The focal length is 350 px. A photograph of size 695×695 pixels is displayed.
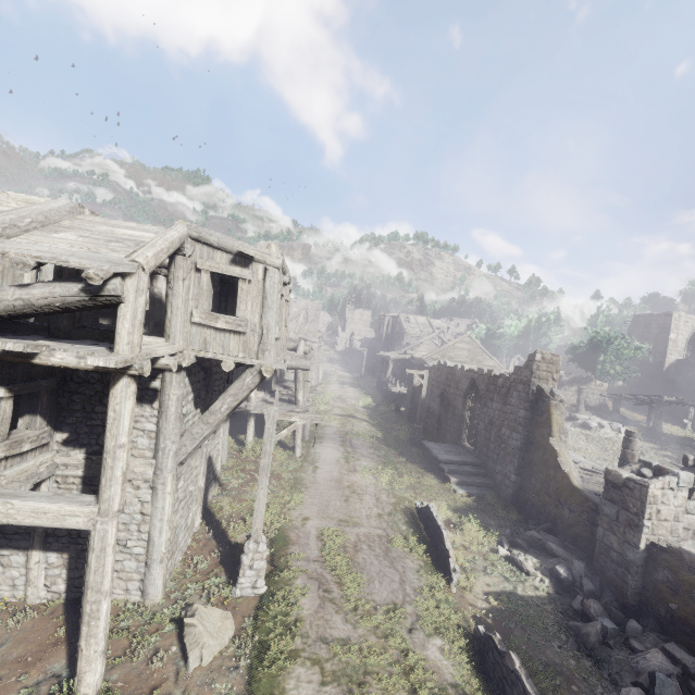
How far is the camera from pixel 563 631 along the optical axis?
360 inches

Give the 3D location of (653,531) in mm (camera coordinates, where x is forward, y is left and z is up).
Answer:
(9654, -8483, -5109)

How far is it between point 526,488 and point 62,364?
53.4ft

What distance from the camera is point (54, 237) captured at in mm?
6592

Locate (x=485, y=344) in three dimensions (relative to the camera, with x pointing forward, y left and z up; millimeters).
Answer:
(46743, -18557, 394)

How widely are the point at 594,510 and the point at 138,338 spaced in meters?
14.2

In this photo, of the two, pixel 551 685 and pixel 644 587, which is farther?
pixel 644 587

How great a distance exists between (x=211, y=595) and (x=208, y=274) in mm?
8003

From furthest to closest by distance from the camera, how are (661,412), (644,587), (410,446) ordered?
(661,412)
(410,446)
(644,587)

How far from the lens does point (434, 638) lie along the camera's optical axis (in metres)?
8.22

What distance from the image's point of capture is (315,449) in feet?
60.7

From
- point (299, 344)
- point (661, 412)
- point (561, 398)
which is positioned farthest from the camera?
point (661, 412)

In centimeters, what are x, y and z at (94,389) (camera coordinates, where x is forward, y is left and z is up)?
(822, 599, -101)

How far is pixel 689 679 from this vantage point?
25.3 ft

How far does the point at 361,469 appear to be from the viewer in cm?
1667

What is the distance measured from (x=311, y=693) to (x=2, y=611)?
7.25m

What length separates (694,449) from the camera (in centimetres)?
2528

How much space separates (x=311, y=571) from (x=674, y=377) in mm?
41199

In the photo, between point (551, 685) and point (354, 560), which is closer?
point (551, 685)

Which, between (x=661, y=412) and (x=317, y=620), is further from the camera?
(x=661, y=412)

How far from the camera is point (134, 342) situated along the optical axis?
6.31 meters

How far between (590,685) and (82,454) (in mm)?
12821

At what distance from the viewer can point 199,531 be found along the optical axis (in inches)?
436
